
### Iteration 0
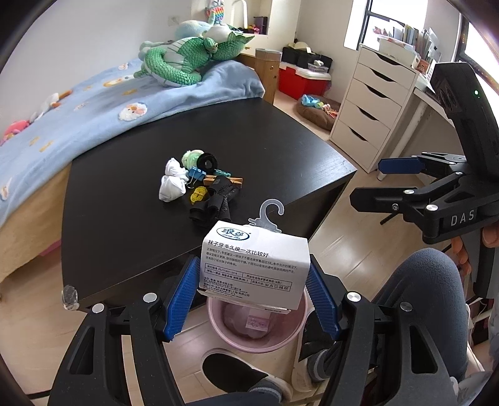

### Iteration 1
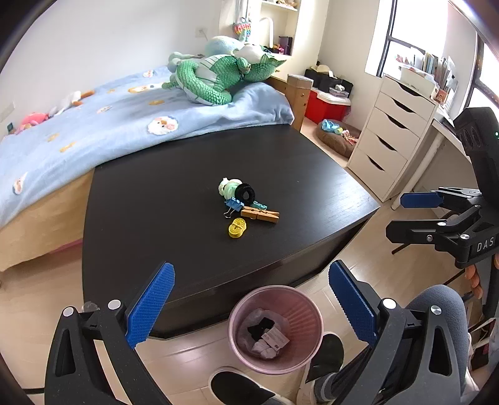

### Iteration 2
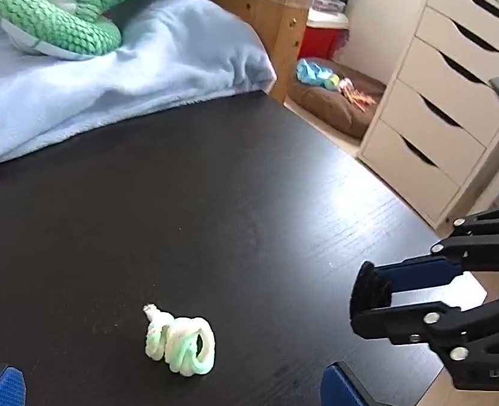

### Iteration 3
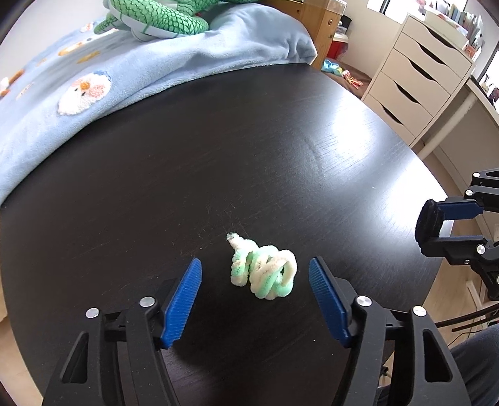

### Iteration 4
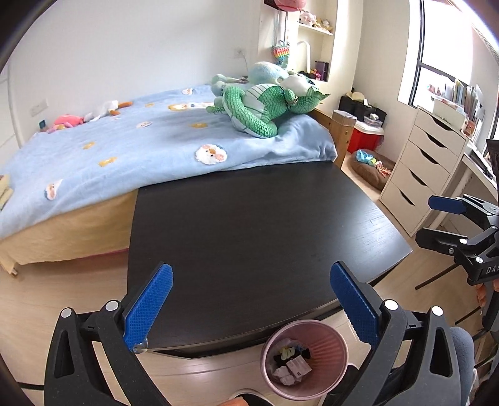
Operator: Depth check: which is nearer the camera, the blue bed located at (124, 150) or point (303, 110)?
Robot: the blue bed located at (124, 150)
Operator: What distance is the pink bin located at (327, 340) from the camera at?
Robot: 39.6 centimeters
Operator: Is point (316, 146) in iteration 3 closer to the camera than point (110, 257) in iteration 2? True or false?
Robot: true
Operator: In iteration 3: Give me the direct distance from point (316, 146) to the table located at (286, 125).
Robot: 4.0 centimeters
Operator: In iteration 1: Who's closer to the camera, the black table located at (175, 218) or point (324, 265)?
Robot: the black table located at (175, 218)
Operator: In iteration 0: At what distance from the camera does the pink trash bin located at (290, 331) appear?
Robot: 35.4 centimeters
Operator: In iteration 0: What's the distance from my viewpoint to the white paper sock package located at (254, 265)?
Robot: 10.5 centimeters
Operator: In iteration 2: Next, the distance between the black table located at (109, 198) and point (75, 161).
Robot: 6.3 centimeters
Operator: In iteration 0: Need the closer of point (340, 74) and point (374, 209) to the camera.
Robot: point (374, 209)
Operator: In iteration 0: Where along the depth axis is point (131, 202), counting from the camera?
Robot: 26.8 centimeters
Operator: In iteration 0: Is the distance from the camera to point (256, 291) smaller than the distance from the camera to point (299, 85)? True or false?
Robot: true
